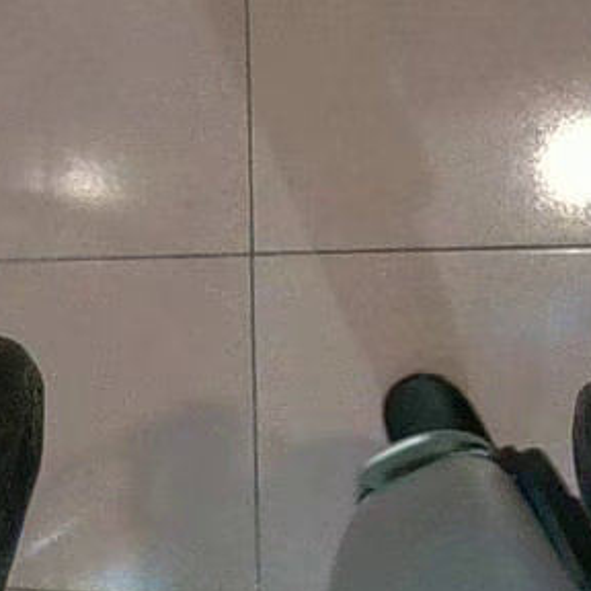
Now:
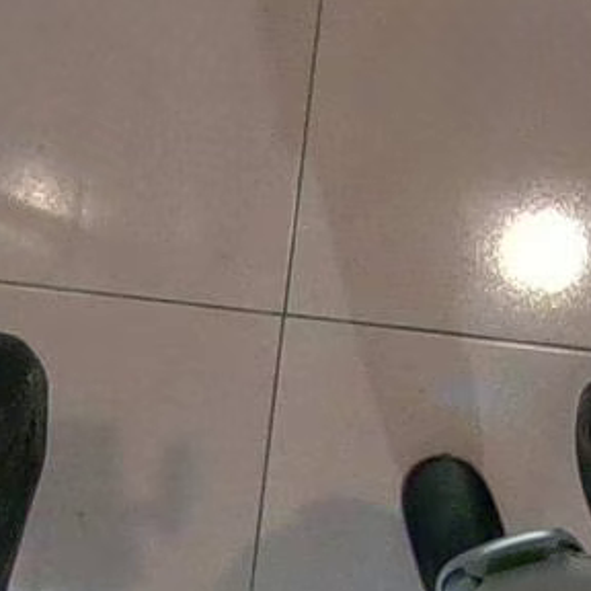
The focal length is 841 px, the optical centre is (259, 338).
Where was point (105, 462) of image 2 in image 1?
[105, 420]
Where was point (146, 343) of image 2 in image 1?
[127, 301]
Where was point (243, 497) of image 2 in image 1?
[237, 438]
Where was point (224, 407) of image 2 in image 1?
[208, 353]
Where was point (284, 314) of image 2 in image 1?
[251, 254]
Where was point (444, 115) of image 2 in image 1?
[382, 31]
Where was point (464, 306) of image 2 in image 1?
[426, 221]
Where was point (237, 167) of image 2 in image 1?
[187, 116]
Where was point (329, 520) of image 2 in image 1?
[322, 450]
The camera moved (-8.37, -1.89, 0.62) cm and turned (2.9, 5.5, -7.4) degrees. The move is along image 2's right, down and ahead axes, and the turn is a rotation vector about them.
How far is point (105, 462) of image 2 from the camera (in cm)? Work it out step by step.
Same point in image 1: (105, 420)
Lens distortion: small
Without the rotation = (105, 420) rotated by (-2.9, -5.5, 7.4) degrees = (6, 439)
Parallax in x = 6 - 105 = -99 px
Pixels from centre = 6 - 259 = -253 px
Depth = (focal length · move right - pixels from centre · move ahead) / parallax = (841 · (-8.37) - (-253) · 0.62) / (-99) = (-7039.17 - (-156.86)) / (-99) = -6882.31 / (-99) = 69.5 cm
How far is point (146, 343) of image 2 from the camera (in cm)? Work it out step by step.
Same point in image 1: (127, 301)
Lens distortion: small
Without the rotation = (127, 301) rotated by (-2.9, -5.5, 7.4) degrees = (46, 321)
Parallax in x = 46 - 146 = -100 px
Pixels from centre = 46 - 259 = -213 px
Depth = (focal length · move right - pixels from centre · move ahead) / parallax = (841 · (-8.37) - (-213) · 0.62) / (-100) = (-7039.17 - (-132.06)) / (-100) = -6907.11 / (-100) = 69.1 cm
